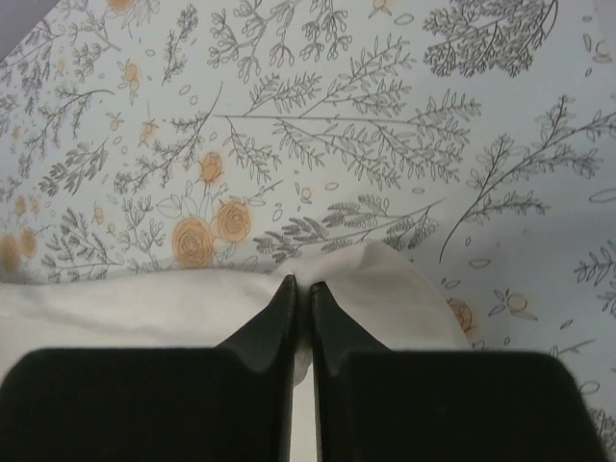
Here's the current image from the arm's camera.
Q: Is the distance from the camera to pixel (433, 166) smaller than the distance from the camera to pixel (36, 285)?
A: yes
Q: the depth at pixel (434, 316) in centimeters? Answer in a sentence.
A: As far as I can tell, pixel (434, 316) is 18.5 centimeters from the camera.
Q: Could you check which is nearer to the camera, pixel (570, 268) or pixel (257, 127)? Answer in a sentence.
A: Checking pixel (570, 268) against pixel (257, 127), the one with less depth is pixel (570, 268).
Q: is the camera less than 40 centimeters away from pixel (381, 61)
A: yes
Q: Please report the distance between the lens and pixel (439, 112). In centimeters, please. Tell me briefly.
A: The depth at pixel (439, 112) is 17.9 centimeters.
